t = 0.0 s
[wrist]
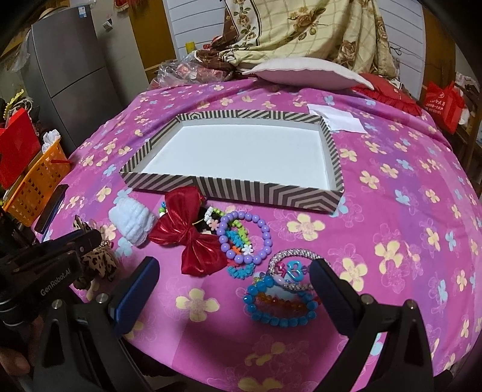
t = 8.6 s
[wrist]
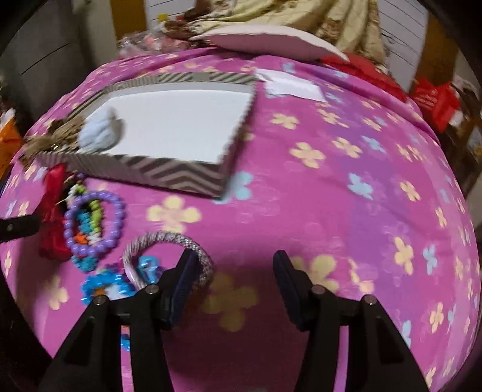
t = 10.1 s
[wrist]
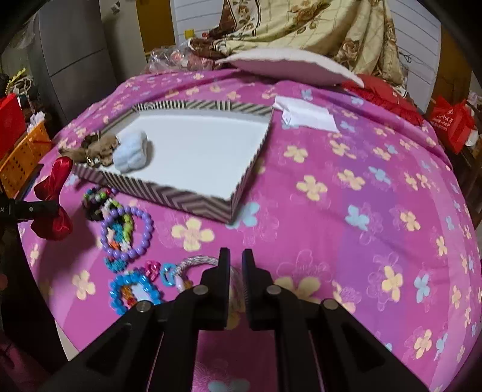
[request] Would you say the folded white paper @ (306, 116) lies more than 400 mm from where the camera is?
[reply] No.
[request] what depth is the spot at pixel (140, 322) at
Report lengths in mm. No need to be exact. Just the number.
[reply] 54
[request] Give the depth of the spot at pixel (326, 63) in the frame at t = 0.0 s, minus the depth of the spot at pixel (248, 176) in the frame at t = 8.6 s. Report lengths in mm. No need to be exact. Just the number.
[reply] 236
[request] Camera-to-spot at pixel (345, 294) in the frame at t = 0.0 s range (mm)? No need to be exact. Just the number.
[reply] 68
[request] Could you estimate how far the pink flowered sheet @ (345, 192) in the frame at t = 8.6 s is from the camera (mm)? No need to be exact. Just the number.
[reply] 162
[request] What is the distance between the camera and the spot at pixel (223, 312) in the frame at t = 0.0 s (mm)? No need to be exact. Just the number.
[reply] 164
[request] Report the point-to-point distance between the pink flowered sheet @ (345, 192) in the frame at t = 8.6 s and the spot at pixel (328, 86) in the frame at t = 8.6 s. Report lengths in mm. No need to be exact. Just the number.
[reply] 340
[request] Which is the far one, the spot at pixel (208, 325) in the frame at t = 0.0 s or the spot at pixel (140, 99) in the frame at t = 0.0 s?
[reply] spot at pixel (140, 99) in the frame at t = 0.0 s
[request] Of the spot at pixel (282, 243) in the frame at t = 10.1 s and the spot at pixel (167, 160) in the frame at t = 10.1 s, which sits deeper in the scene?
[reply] spot at pixel (167, 160) in the frame at t = 10.1 s
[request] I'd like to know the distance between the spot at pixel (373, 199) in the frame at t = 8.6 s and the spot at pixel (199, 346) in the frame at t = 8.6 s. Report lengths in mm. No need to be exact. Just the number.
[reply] 210
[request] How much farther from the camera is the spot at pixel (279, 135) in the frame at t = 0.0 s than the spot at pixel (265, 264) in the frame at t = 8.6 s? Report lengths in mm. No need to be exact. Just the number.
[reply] 209
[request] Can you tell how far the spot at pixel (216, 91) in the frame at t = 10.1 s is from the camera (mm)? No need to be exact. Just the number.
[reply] 436
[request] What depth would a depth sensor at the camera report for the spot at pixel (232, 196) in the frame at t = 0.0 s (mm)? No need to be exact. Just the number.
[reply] 232
